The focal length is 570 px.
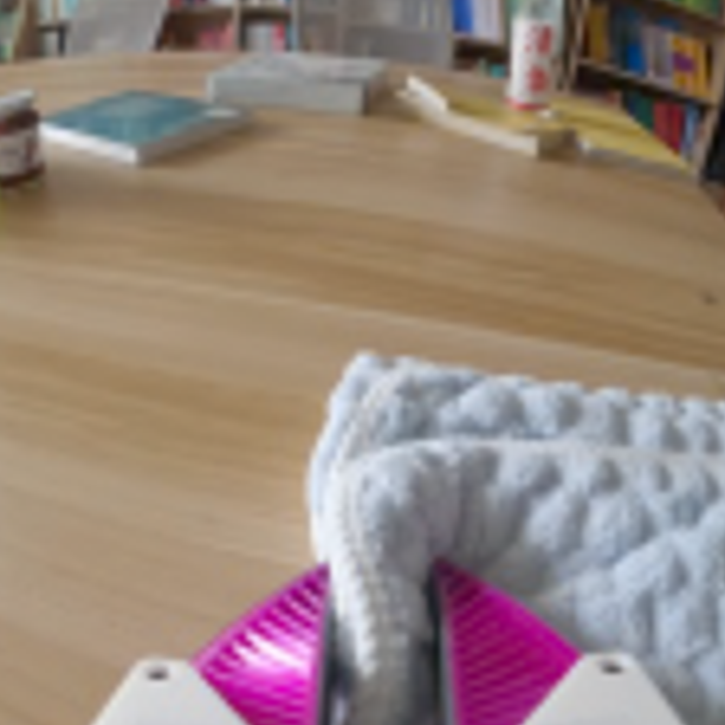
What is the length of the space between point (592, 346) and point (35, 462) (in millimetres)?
316

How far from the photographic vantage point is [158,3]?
1.72m

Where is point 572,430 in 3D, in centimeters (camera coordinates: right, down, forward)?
(8.9, 2.9, 22.8)

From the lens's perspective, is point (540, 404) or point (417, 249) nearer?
point (540, 404)

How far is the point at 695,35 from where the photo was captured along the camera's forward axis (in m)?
1.59

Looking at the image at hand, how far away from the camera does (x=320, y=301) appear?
0.34 metres

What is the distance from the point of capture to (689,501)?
19.2 centimetres

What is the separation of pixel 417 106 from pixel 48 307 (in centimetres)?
54.2

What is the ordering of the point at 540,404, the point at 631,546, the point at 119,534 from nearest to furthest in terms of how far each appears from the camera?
the point at 631,546 < the point at 119,534 < the point at 540,404

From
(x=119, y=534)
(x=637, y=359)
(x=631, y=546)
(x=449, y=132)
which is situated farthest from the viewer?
(x=449, y=132)

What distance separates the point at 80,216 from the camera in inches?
16.38

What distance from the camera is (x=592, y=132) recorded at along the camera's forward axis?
714 millimetres

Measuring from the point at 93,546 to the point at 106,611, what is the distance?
30 mm

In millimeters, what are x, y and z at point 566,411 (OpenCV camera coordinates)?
(88, 21, 233)

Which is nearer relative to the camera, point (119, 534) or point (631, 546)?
point (631, 546)

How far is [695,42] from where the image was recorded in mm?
1596

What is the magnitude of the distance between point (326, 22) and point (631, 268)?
4.376 feet

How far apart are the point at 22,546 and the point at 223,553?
0.281ft

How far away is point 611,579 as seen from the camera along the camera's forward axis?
0.17 m

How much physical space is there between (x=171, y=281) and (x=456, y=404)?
211 mm

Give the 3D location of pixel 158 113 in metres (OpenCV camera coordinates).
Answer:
(-0.240, -0.292, 0.589)

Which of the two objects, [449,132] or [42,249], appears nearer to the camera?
[42,249]

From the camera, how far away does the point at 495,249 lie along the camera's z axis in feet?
1.37
